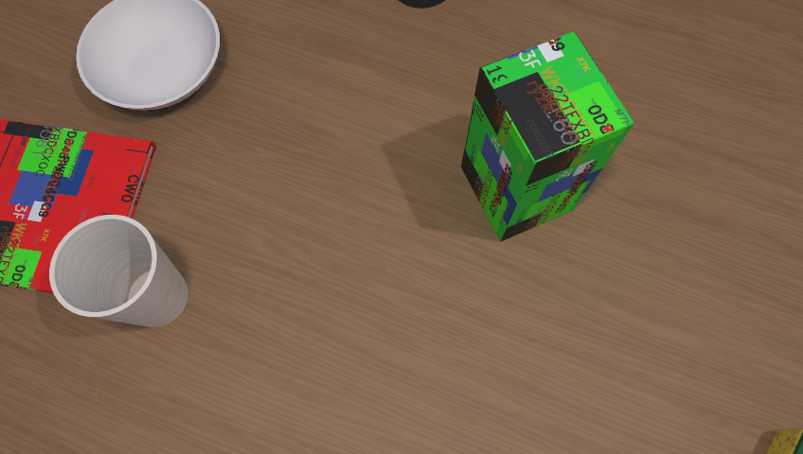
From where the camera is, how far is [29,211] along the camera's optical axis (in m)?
0.471

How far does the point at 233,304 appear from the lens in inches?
17.88

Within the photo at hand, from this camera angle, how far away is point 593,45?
52.8 cm

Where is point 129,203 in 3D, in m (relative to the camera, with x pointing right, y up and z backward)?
(-0.210, 0.018, -0.472)

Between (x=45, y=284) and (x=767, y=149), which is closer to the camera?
(x=45, y=284)

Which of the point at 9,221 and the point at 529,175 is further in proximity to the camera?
the point at 9,221

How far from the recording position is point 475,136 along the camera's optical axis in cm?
42.1

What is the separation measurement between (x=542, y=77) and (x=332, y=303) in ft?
0.717

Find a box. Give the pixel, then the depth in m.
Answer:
[540,133], 0.345 m

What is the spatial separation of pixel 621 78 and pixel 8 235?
50.5cm

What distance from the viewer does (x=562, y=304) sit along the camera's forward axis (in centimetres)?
45.2

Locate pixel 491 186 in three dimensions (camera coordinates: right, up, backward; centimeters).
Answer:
(6.4, 2.8, -43.2)

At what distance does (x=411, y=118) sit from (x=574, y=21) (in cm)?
17.3

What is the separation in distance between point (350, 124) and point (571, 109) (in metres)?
0.208

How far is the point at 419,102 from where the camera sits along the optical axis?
51.1 centimetres

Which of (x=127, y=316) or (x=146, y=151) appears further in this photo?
(x=146, y=151)

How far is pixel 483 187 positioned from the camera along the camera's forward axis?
0.453m

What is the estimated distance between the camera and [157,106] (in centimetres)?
47.7
